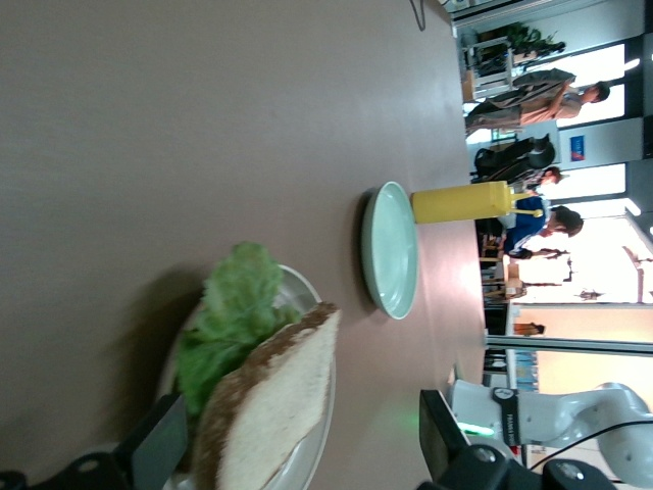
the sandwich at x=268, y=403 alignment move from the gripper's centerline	Left 2.6 centimetres, down 3.6 centimetres.
